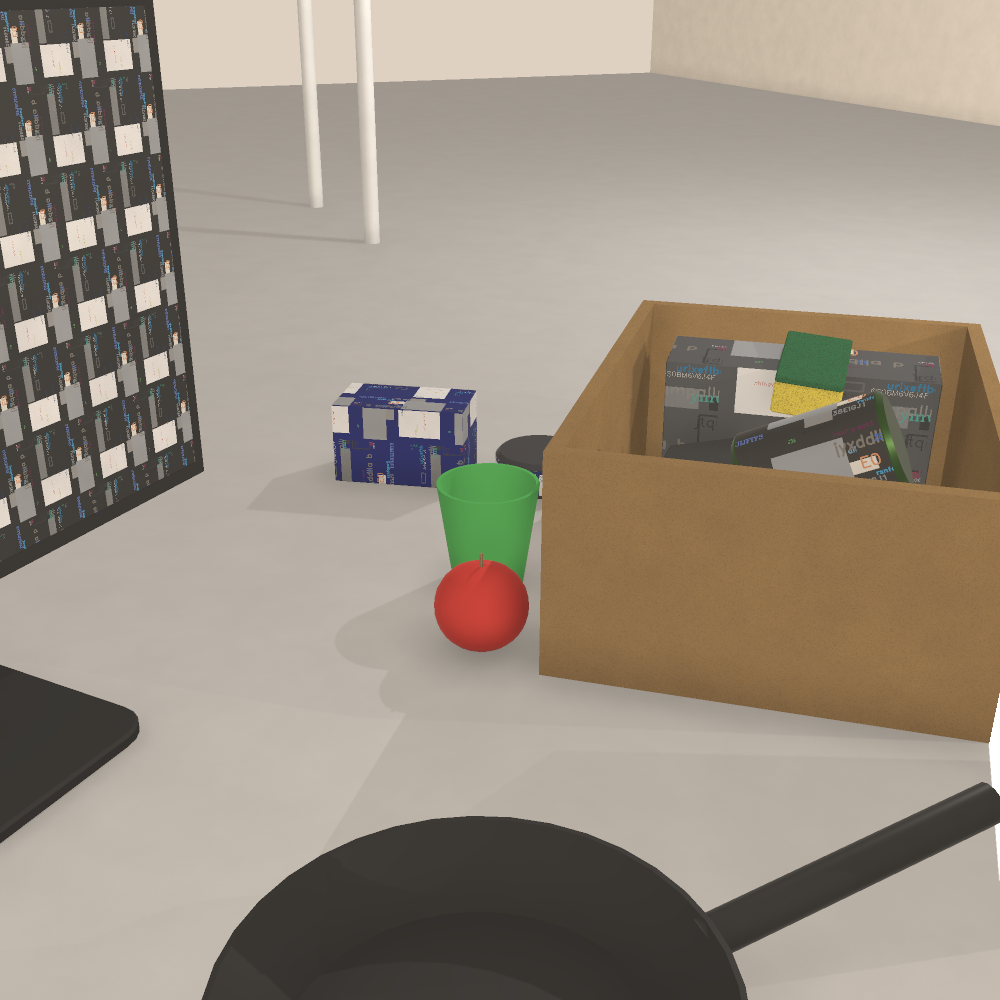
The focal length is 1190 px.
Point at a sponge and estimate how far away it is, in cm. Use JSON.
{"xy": [810, 373], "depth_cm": 97.7}
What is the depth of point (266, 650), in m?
0.87
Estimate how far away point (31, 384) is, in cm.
73.8
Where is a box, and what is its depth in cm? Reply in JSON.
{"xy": [402, 433], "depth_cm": 112.5}
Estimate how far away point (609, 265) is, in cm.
199.1
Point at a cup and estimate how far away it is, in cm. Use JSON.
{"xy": [488, 521], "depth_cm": 91.0}
